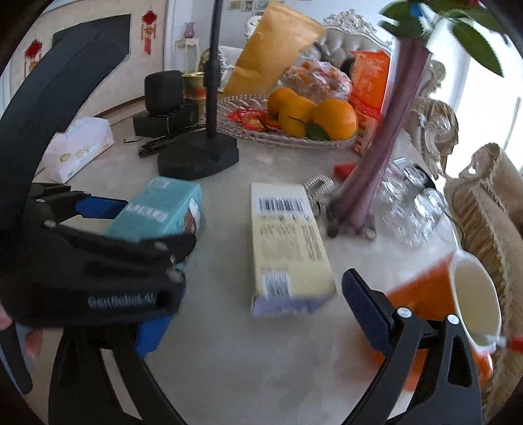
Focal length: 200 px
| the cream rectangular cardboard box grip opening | 4 centimeters |
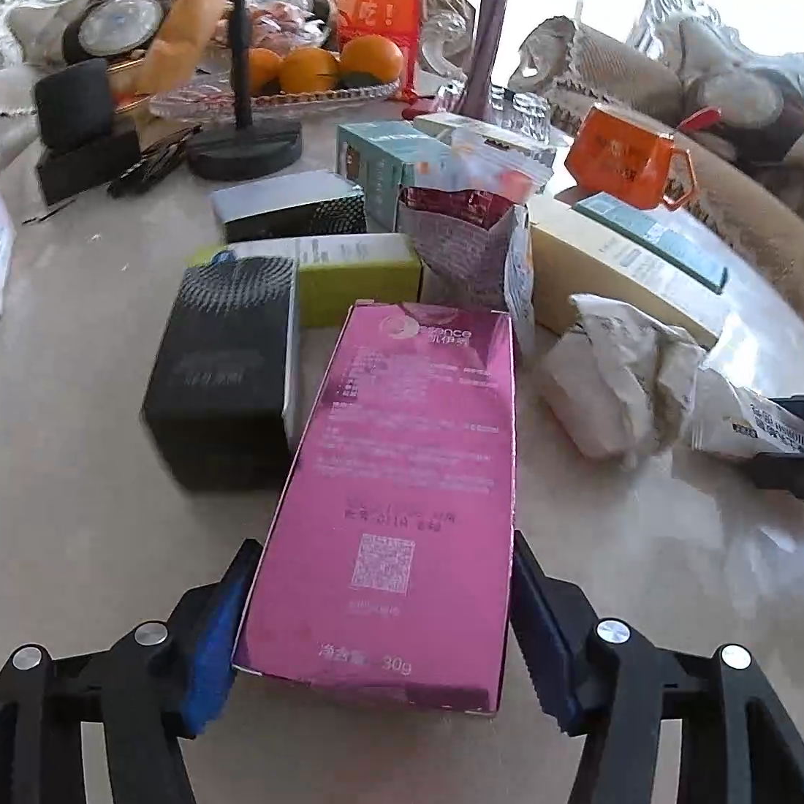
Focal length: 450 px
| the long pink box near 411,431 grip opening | 6 centimeters |
